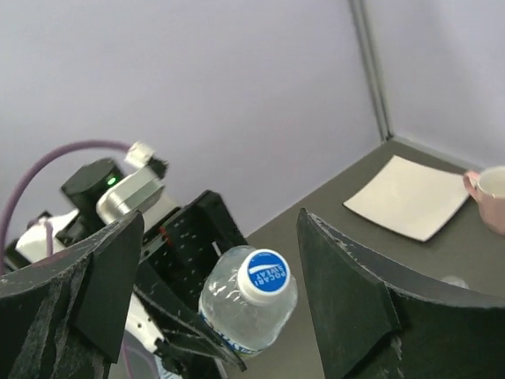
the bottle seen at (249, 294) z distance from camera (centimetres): 21.4
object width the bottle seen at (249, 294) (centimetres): 6.3
